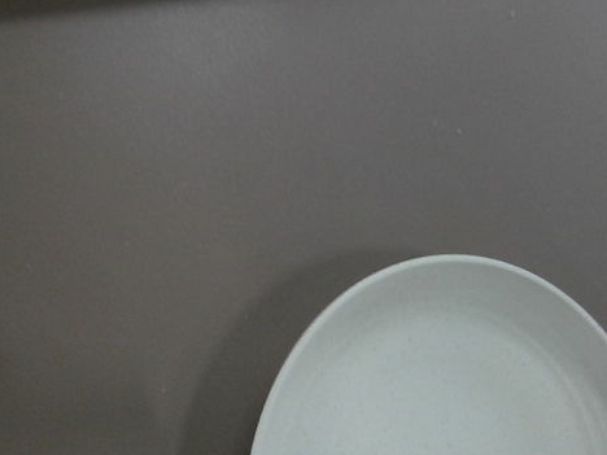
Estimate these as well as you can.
At what distance from the camera does the point at 162,258 appear? Round it. ~28 centimeters
Which is the closer of the two, the point at 502,446 or the point at 502,117? the point at 502,446
What's the distance to the point at 195,221 from the camera position? Round it. ~29 centimeters
Check whether the point at 563,36 lies at a greater depth than the point at 487,414. yes
